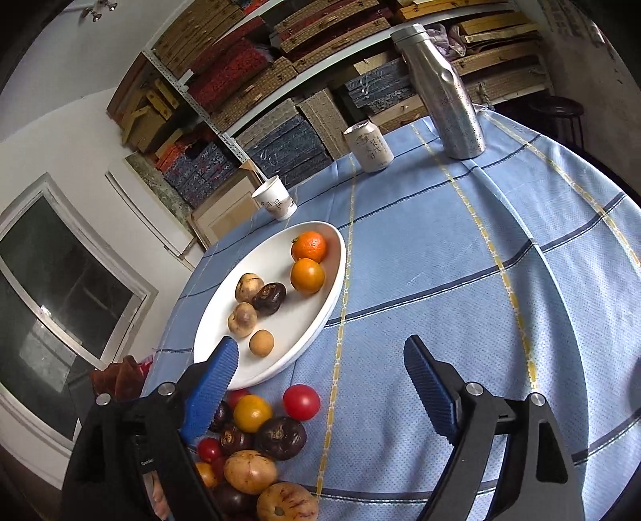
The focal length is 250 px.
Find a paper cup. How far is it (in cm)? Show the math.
Location: (272, 194)
Edges: (266, 209), (286, 189)
Span in the image = √((286 − 266)² + (209 − 189)²) = 28 px
True span ≈ 5.9 cm
Distance = focal length × true span / span in the image = 250 × 5.9 / 28 = 52.7 cm
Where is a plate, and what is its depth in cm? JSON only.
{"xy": [295, 326], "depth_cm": 26.6}
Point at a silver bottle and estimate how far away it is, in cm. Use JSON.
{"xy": [439, 85], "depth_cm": 22.7}
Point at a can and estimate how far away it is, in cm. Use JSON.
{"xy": [368, 145], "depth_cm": 38.1}
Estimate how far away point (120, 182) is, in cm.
111.0
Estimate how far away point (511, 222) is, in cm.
17.6
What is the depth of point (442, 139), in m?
0.303
